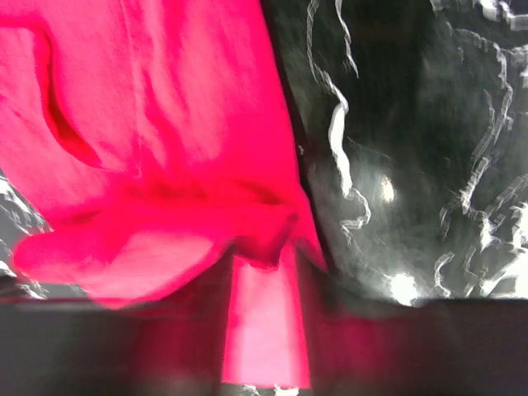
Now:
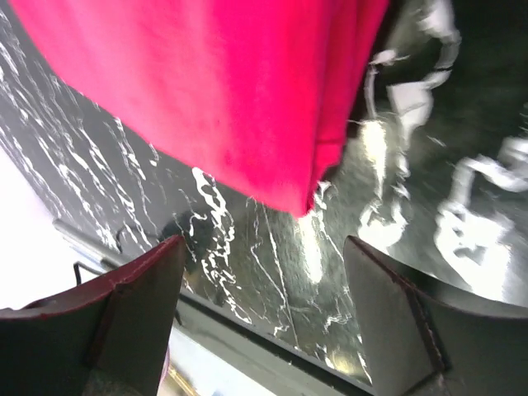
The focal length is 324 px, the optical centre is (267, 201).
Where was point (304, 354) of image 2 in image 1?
out of view
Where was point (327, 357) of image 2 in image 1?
out of view
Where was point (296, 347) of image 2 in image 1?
out of view
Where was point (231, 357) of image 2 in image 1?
out of view
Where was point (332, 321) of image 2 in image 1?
out of view
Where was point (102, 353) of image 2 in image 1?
on the gripper
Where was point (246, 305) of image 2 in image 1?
out of view
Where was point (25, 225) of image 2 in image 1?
out of view
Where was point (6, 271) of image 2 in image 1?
out of view
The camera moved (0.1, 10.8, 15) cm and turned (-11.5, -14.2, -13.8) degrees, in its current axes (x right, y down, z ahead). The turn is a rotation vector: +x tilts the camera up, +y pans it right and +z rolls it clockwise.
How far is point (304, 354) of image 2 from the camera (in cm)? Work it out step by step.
In image 1: out of view, so can't triangulate
Estimated depth ≈ 32.6 cm
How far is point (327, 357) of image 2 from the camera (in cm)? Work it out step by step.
In image 1: out of view, so can't triangulate
Estimated depth ≈ 29.2 cm
